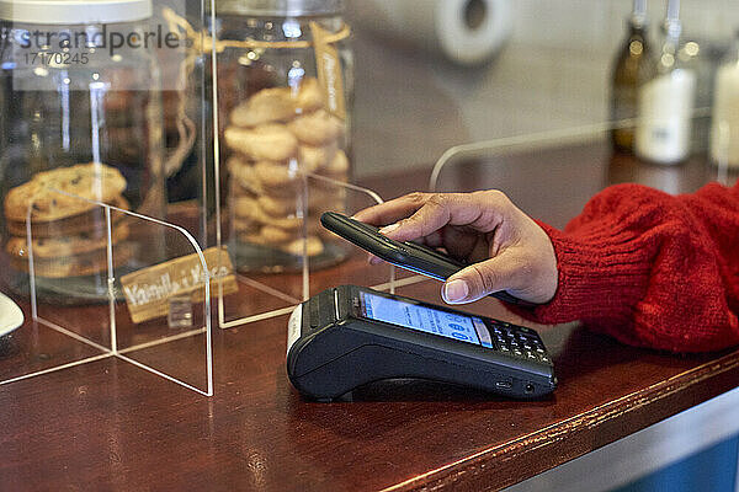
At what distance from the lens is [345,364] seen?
695 mm

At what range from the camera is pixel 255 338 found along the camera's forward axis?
2.79 feet

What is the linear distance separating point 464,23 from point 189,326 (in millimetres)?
702

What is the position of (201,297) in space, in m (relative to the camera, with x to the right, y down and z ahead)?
(-0.13, 0.04, 0.82)

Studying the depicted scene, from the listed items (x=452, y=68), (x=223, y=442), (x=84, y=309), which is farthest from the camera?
(x=452, y=68)

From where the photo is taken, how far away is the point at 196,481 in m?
0.61

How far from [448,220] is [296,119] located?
0.30 metres

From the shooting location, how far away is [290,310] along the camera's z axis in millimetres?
913

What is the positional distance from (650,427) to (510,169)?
686 millimetres

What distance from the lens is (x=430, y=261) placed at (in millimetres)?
693

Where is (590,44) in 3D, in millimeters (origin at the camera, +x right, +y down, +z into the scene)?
(328, -298, 1525)

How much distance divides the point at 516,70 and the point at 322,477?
3.13 ft

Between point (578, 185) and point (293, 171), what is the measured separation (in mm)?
472

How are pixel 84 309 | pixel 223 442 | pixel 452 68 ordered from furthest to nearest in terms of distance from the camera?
pixel 452 68
pixel 84 309
pixel 223 442

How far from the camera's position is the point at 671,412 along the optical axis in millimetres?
751

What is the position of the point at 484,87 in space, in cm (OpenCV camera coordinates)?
(16, -22, 143)

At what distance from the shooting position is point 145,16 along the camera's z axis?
2.83 feet

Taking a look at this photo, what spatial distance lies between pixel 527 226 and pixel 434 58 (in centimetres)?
65

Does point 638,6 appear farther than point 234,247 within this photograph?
Yes

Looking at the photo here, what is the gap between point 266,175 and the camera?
975 millimetres

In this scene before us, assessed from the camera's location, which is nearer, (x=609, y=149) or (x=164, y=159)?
(x=164, y=159)

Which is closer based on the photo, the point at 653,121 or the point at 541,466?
the point at 541,466

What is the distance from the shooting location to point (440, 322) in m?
0.73
